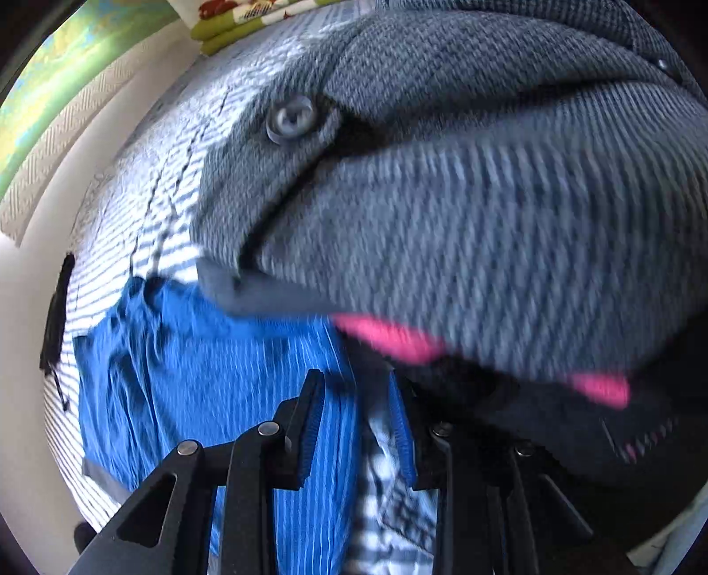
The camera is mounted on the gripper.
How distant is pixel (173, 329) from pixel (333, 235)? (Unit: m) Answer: 0.195
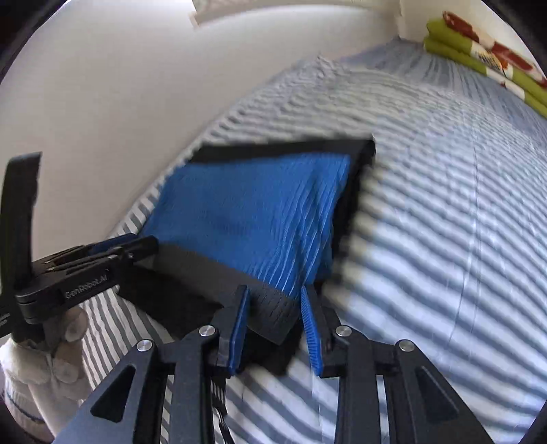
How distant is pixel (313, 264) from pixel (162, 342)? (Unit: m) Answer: 0.175
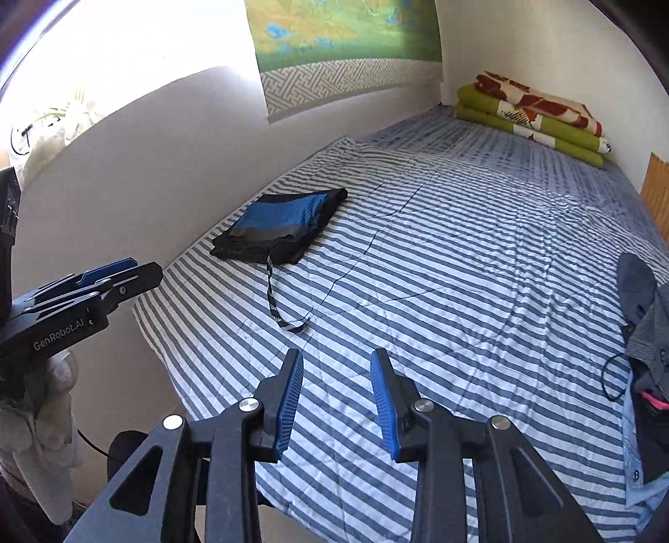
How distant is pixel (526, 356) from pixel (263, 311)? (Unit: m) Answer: 0.417
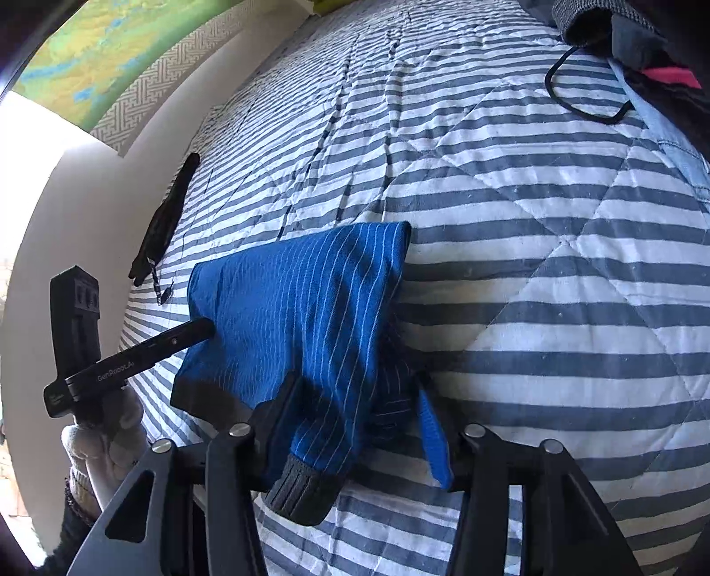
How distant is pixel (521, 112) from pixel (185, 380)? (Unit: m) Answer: 0.326
